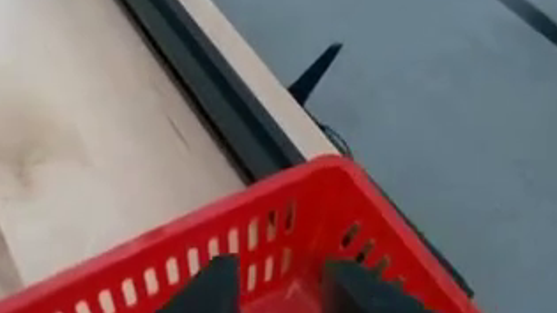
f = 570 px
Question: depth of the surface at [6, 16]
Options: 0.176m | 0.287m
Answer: 0.287m

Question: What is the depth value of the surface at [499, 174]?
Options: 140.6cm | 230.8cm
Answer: 140.6cm

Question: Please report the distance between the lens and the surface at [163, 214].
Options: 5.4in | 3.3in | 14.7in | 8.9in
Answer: 8.9in

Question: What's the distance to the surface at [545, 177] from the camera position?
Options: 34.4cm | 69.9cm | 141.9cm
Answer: 141.9cm

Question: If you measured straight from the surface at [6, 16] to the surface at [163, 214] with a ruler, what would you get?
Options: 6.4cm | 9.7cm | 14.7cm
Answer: 14.7cm

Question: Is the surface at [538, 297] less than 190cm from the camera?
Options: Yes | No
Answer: Yes

